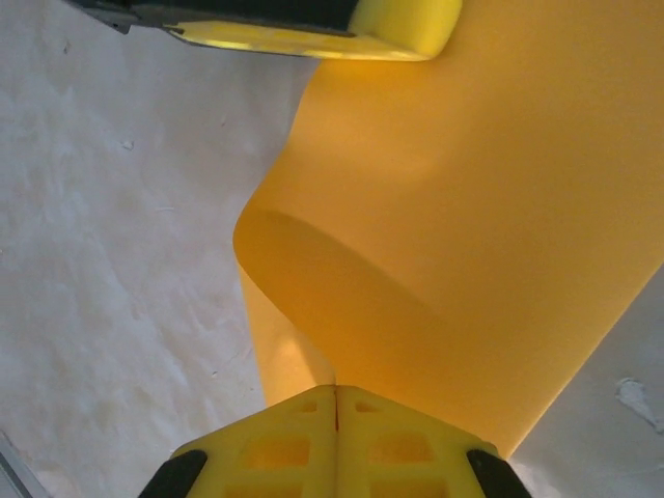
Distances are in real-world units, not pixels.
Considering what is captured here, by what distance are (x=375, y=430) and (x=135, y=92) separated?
0.151 meters

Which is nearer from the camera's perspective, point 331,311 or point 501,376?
point 501,376

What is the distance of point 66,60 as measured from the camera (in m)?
0.174

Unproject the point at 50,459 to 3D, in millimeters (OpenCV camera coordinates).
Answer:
(-138, 101, 198)

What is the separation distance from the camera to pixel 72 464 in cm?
19.1

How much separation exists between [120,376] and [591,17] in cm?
19.7

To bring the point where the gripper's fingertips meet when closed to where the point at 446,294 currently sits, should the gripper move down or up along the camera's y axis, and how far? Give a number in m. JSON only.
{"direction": "up", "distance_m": 0.025}

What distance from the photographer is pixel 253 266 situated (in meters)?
0.135

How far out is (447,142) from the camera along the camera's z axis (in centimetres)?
10.5

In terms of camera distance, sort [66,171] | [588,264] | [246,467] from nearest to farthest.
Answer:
[246,467], [588,264], [66,171]

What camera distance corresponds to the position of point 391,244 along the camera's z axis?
4.48 inches

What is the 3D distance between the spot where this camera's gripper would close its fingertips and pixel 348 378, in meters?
0.029

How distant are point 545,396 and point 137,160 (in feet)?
0.518

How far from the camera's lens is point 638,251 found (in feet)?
0.291

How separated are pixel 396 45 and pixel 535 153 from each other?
42 millimetres

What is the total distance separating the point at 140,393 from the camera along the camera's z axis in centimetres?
16.6

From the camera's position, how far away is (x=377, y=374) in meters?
0.118

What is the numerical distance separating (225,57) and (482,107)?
0.086 meters

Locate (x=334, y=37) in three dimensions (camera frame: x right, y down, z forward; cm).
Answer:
(0.0, -4.1, 7.7)

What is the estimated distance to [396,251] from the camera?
4.47 inches

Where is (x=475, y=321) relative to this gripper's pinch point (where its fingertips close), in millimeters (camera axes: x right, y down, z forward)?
(36, -18, 11)

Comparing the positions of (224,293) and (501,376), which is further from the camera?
(224,293)

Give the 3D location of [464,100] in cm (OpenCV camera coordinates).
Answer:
(3.3, -3.9, 10.3)

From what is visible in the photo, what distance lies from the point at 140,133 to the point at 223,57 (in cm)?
4.7

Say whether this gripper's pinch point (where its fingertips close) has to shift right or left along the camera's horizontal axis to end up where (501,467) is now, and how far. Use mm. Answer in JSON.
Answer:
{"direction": "right", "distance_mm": 24}

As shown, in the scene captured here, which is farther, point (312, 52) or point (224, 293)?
point (224, 293)

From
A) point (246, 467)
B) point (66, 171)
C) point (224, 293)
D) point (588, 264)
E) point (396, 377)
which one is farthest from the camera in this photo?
point (66, 171)
